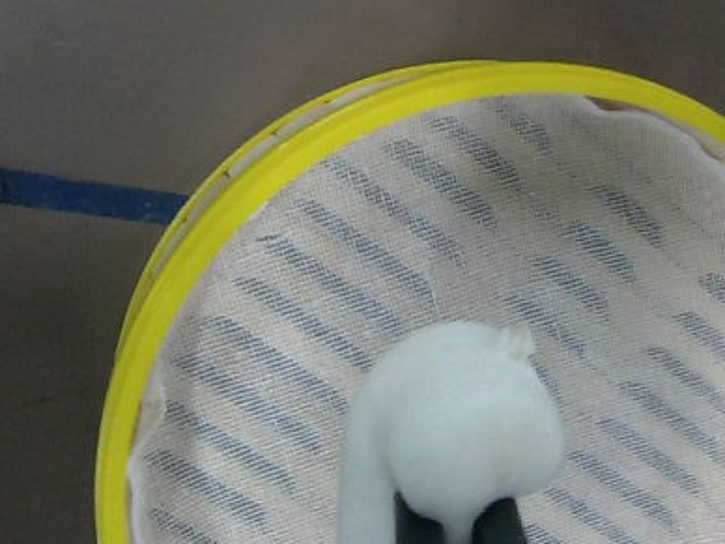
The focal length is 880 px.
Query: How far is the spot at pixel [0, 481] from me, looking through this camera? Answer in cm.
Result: That's 27.9 cm.
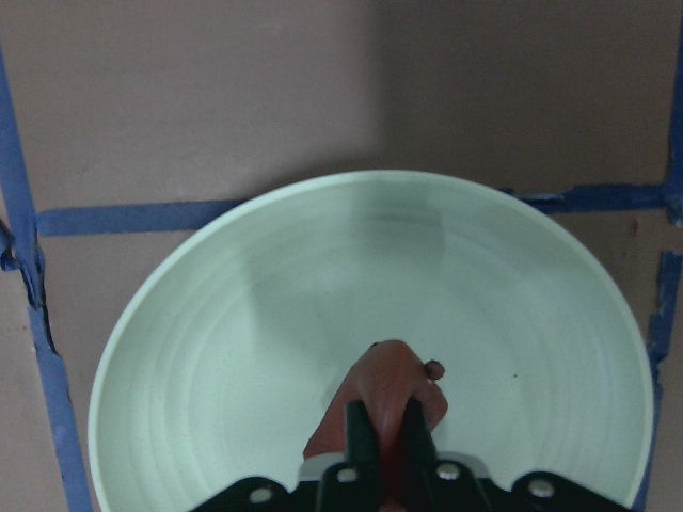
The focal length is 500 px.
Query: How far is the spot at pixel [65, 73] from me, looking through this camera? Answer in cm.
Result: That's 17.3 cm.
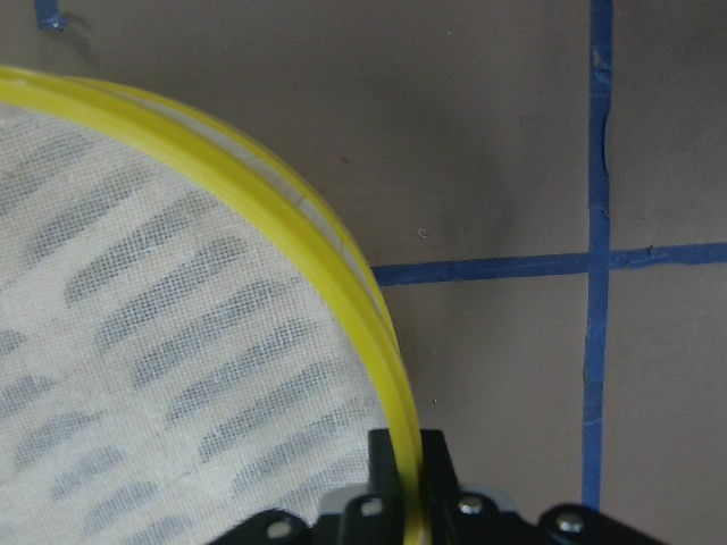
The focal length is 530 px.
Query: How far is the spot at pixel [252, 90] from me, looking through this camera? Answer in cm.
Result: That's 23.6 cm.
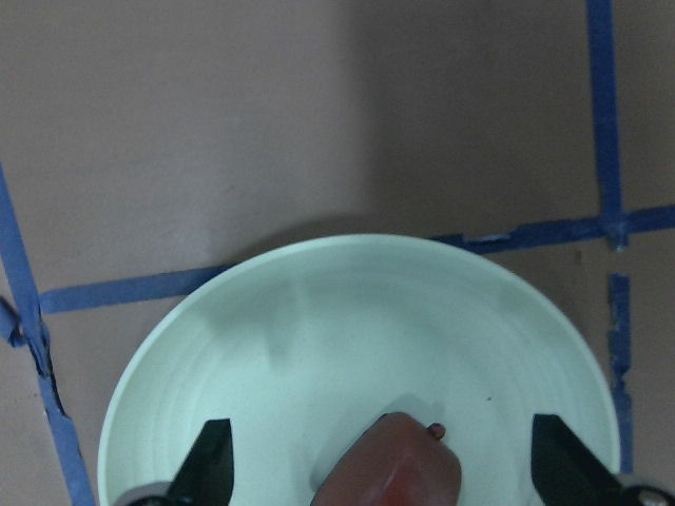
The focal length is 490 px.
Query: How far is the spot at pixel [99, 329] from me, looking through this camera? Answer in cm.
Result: That's 21.2 cm.
